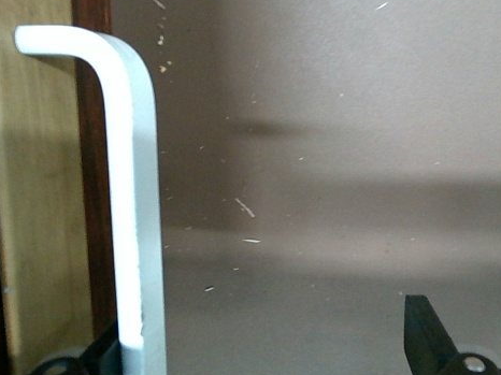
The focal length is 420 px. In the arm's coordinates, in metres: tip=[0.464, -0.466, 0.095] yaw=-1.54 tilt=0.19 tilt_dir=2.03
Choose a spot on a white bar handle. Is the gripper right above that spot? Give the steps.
White bar handle: at (117, 63)
Going straight down, the gripper lands at: (322, 222)
Offset right in the image ≈ -0.028 m
Offset up in the image ≈ 0.094 m
Image right, in the arm's axes = (cos(yaw), sin(yaw)) = (cos(-1.54), sin(-1.54)) = (0.031, -1.000)
Image up, in the arm's axes = (-sin(yaw), cos(yaw)) = (1.000, 0.031)
Move = offset right × image right + offset up × image up = -0.028 × (0.031, -1.000) + 0.094 × (1.000, 0.031) = (0.093, 0.031) m
Goal = tip + move = (0.464, -0.466) + (0.093, 0.031) = (0.557, -0.435) m
Distance to move = √(0.093² + 0.031²) = 0.098 m
Lined up (within 0.02 m)? 0.098 ≥ 0.02, so no
